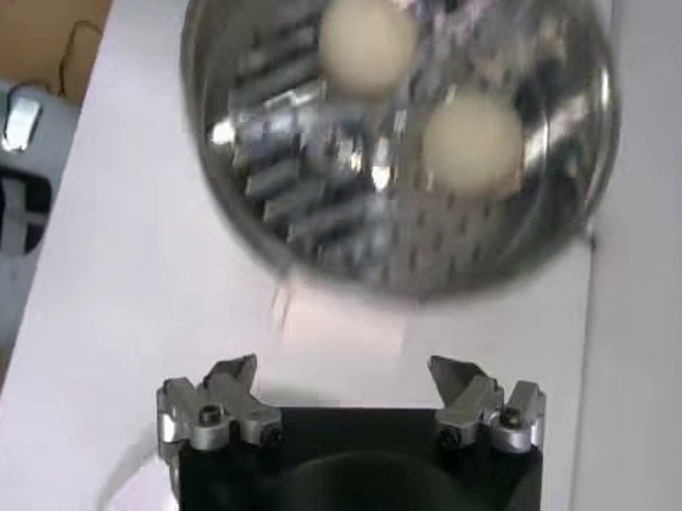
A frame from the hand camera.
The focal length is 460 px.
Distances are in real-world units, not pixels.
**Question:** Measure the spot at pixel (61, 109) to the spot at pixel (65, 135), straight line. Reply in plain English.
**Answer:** The distance separating the spot at pixel (61, 109) and the spot at pixel (65, 135) is roughly 6.6 cm.

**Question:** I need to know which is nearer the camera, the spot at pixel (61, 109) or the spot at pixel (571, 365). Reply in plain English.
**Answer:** In this photo, of the spot at pixel (61, 109) and the spot at pixel (571, 365), the one closer to the camera is the spot at pixel (571, 365).

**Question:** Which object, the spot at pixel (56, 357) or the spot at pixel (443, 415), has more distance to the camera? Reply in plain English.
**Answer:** Ranking the spot at pixel (56, 357) and the spot at pixel (443, 415) by depth, the farther comes out as the spot at pixel (56, 357).

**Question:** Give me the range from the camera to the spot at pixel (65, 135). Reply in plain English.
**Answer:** The distance between the lens and the spot at pixel (65, 135) is 97.7 cm.

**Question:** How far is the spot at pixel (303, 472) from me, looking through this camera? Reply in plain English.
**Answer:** The spot at pixel (303, 472) is at a depth of 13.2 cm.

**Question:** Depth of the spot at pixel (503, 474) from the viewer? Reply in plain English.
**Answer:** Looking through the camera, the spot at pixel (503, 474) is about 13.8 cm away.

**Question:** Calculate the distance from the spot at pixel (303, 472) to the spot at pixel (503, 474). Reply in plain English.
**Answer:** The distance of the spot at pixel (303, 472) from the spot at pixel (503, 474) is about 6.0 cm.

